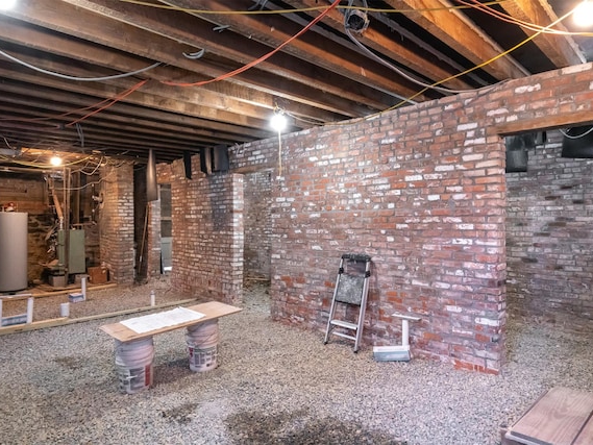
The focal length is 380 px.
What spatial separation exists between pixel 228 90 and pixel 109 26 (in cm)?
134

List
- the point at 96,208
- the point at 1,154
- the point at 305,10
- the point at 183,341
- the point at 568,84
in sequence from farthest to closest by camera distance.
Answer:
1. the point at 96,208
2. the point at 1,154
3. the point at 183,341
4. the point at 568,84
5. the point at 305,10

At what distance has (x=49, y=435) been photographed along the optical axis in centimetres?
254

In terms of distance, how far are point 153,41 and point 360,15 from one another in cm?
148

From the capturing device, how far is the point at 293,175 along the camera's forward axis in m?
5.02

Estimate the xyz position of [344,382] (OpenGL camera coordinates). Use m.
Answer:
(0.42, -1.38, -3.26)

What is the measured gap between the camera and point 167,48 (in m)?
2.80

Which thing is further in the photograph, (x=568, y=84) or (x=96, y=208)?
(x=96, y=208)

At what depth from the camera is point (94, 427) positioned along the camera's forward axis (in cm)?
262

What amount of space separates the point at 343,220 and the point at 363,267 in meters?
0.59

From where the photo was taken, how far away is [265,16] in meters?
2.40

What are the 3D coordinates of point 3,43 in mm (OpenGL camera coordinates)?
(-2149, 1317, -2842)

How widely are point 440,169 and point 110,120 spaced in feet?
12.5

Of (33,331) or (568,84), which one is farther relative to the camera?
(33,331)

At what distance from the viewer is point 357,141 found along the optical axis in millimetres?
4307

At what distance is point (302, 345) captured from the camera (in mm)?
4261

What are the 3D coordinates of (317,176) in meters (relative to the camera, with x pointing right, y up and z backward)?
(0.26, 0.57, -4.72)

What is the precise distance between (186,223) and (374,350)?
4.48 m

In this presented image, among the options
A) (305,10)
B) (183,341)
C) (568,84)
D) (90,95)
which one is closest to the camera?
(305,10)

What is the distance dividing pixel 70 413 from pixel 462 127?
3.98 meters

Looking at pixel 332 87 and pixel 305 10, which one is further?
pixel 332 87

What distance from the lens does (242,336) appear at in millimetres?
4621

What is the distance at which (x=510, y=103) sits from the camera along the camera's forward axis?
3204 millimetres
